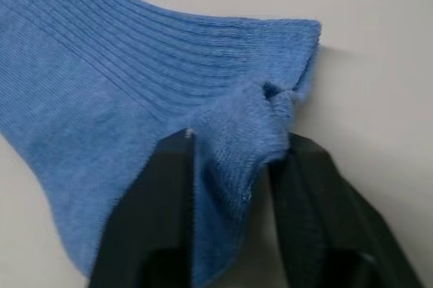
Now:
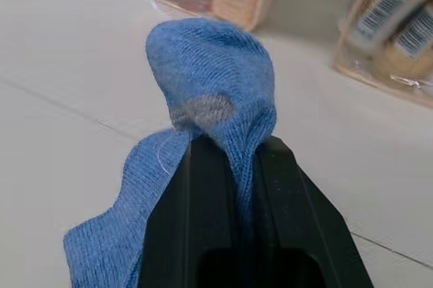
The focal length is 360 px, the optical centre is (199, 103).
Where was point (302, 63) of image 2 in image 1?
out of view
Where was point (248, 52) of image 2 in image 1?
moved
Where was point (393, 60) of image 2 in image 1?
out of view
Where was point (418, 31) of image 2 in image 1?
out of view
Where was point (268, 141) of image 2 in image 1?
on the gripper
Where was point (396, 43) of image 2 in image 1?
out of view
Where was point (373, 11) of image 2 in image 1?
out of view
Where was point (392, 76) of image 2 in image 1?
out of view
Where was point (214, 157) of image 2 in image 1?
on the gripper
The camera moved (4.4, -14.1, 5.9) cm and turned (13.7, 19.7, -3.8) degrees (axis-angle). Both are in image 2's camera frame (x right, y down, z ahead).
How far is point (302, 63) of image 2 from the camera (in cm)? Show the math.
Same point in image 1: out of view, so can't triangulate
Depth by eye ≈ 26.8 cm
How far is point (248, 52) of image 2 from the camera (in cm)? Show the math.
Same point in image 1: it moved, so can't triangulate
Depth by eye ≈ 10.0 cm
